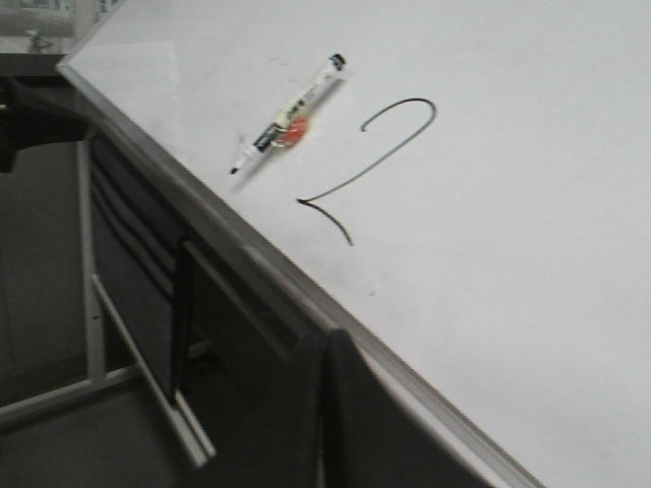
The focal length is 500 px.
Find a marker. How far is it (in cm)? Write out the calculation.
Pixel: (299, 104)
Edge pixels: (244, 164), (343, 58)
Apparent size = sqrt((343 - 244)^2 + (164 - 58)^2) = 145 px
Actual size ≈ 12.5 cm
Depth = focal length * actual size / apparent size = 500 * 12.5 / 145 = 43.1 cm
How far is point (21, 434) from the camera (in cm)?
119.0
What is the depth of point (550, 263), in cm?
28.3
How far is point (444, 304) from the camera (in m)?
0.30
